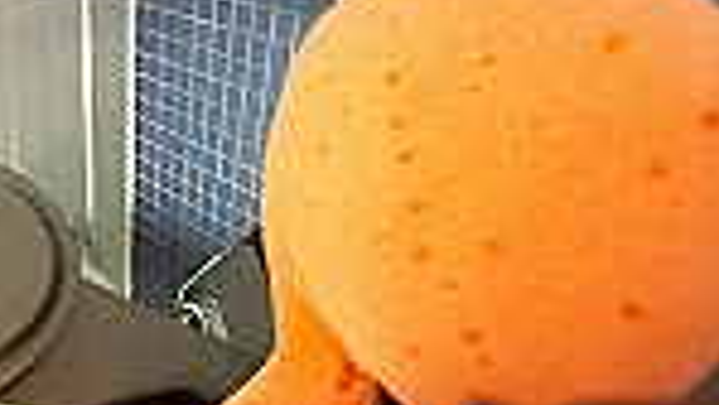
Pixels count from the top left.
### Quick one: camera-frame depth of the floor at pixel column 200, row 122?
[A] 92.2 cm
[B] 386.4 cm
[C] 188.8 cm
[A]

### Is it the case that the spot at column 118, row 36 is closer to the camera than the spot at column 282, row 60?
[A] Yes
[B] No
[B]

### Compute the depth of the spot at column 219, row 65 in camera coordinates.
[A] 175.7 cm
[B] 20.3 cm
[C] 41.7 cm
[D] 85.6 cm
[D]

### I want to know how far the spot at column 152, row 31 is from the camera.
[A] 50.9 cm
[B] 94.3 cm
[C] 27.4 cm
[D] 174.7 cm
[B]

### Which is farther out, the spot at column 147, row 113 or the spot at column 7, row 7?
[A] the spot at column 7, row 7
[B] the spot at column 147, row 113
[B]

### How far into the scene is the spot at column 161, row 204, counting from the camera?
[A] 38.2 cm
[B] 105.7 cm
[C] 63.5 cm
[B]

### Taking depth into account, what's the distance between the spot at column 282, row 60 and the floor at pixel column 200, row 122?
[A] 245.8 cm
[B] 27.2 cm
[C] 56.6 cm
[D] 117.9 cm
[B]

